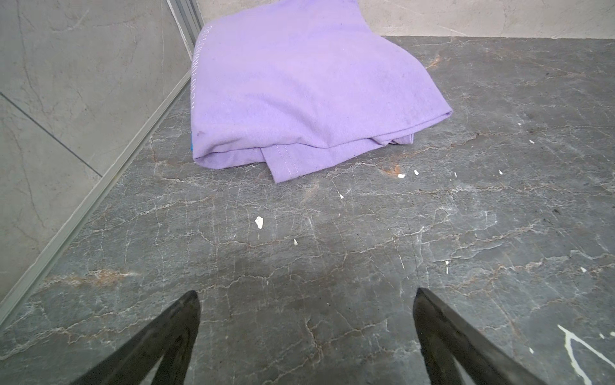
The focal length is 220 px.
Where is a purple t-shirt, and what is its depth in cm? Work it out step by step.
Location: (306, 92)
Opposite edges: (191, 117), (407, 52)
Size in pixels = √((407 - 191)² + (117 - 52)²) = 226 px
Actual size ≈ 21.4 cm
Depth = focal length · actual size / size in pixels = 220 · 21.4 / 226 = 20.8 cm
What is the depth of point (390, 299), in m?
0.138
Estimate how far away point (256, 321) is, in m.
0.135
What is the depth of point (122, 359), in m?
0.061
